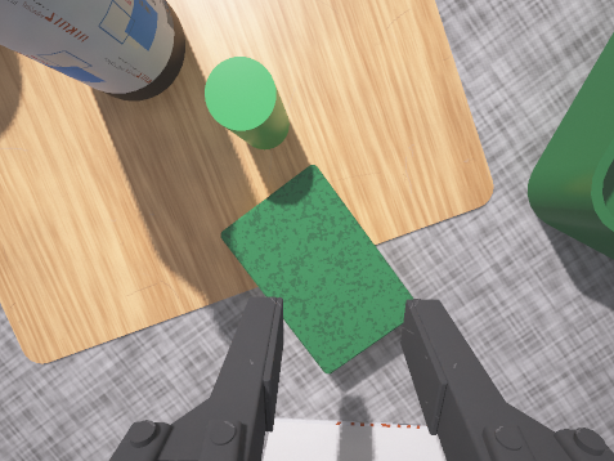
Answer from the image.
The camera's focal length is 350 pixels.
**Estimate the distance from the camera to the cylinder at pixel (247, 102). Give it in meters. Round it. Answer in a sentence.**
The estimated depth of the cylinder at pixel (247, 102) from the camera is 0.13 metres.

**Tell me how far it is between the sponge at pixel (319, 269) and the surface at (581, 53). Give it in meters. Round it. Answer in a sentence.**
From the sponge at pixel (319, 269) to the surface at (581, 53) it is 0.18 metres.

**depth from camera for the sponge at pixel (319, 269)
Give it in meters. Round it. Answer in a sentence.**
Seen from the camera, the sponge at pixel (319, 269) lies at a depth of 0.17 metres.

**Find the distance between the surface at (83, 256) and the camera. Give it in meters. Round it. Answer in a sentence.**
The distance between the lens and the surface at (83, 256) is 0.20 metres.

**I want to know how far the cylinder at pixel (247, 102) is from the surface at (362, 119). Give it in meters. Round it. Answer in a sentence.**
The surface at (362, 119) lies at a distance from the cylinder at pixel (247, 102) of about 0.08 metres.

